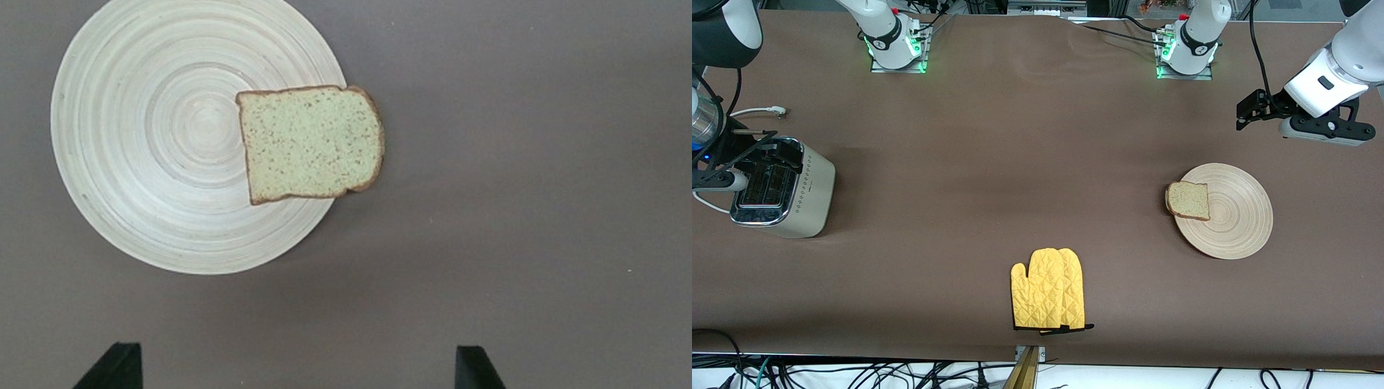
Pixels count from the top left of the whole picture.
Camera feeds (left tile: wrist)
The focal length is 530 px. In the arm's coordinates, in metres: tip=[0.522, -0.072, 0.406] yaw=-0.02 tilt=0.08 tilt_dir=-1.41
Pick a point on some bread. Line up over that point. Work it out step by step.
Bread: pixel (310, 141)
Where the gripper would land: (318, 157)
Gap right in the picture ~ -0.008 m
Gap up in the picture ~ 0.015 m
Picture right, in the arm's axes = (cos(yaw), sin(yaw)) = (cos(-0.02), sin(-0.02)) = (1.000, -0.020)
Picture up, in the arm's axes = (-sin(yaw), cos(yaw)) = (0.020, 1.000)
Move = gap right * picture right + gap up * picture up = -0.008 * (1.000, -0.020) + 0.015 * (0.020, 1.000) = (-0.008, 0.015) m
Goal = tip + move = (0.522, -0.072) + (-0.008, 0.015) = (0.514, -0.057) m
Distance to move = sqrt((-0.008)**2 + 0.015**2) = 0.017 m
Lined up already (within 0.02 m)? 0.017 < 0.02, so yes
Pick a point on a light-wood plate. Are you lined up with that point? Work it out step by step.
Light-wood plate: pixel (152, 136)
Where the gripper would land: (318, 157)
Gap right in the picture ~ -0.173 m
Gap up in the picture ~ 0.019 m
Picture right, in the arm's axes = (cos(yaw), sin(yaw)) = (cos(-0.02), sin(-0.02)) = (1.000, -0.020)
Picture up, in the arm's axes = (-sin(yaw), cos(yaw)) = (0.020, 1.000)
Move = gap right * picture right + gap up * picture up = -0.173 * (1.000, -0.020) + 0.019 * (0.020, 1.000) = (-0.173, 0.022) m
Goal = tip + move = (0.522, -0.072) + (-0.173, 0.022) = (0.349, -0.050) m
Distance to move = sqrt((-0.173)**2 + 0.022**2) = 0.174 m
Lined up (within 0.02 m)? 0.174 >= 0.02, so no
